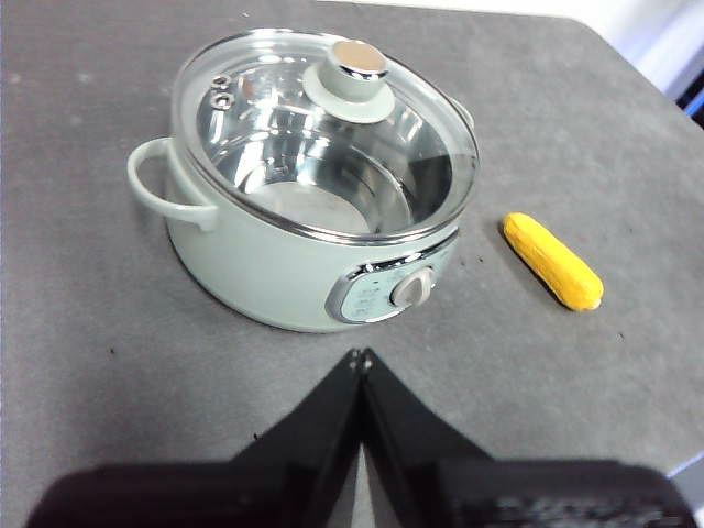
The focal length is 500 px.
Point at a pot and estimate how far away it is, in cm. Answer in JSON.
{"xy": [323, 165], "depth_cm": 50.6}
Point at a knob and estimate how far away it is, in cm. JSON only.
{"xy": [411, 292], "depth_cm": 37.6}
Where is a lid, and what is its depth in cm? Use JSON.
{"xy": [316, 138], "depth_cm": 48.2}
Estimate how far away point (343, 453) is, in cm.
10.1
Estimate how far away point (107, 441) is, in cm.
33.7
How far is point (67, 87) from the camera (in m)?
0.523
